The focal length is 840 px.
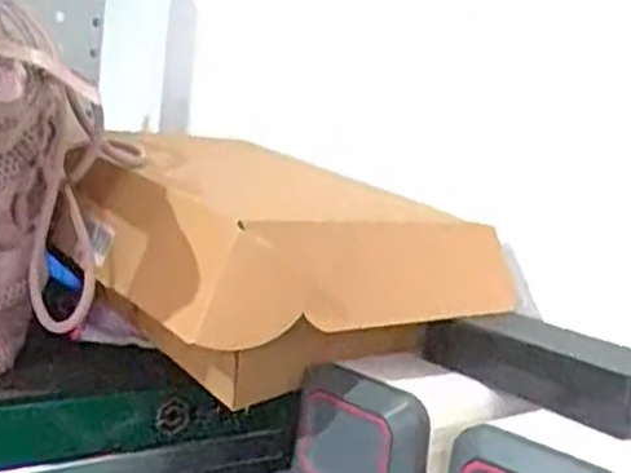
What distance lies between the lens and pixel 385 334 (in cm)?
55.3

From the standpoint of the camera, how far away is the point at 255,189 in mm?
707

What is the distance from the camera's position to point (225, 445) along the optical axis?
647 mm

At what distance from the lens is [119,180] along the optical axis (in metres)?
0.64

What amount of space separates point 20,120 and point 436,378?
1.014ft

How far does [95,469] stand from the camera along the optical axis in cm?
60.0

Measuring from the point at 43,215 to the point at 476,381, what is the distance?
32.6 centimetres

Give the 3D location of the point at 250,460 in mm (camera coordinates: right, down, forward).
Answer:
(-51, 175, 653)

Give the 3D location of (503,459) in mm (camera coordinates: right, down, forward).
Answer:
(101, 120, 455)

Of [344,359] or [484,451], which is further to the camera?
[344,359]

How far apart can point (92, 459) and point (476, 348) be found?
0.28 m

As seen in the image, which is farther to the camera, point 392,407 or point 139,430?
point 139,430

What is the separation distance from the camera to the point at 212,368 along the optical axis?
54.5 centimetres

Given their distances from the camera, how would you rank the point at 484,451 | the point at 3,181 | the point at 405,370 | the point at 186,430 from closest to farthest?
1. the point at 484,451
2. the point at 3,181
3. the point at 405,370
4. the point at 186,430

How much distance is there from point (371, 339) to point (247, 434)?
159 mm

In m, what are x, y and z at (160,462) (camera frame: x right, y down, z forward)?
(-0.116, 0.170, 0.628)

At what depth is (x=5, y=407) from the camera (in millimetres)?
544

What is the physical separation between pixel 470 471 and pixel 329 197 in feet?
1.10

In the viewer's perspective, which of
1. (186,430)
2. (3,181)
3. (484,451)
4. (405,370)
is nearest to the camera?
(484,451)

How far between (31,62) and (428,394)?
0.34m

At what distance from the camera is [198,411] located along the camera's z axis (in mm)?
647

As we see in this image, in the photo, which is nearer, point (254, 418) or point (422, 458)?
point (422, 458)

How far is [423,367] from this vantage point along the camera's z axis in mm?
575
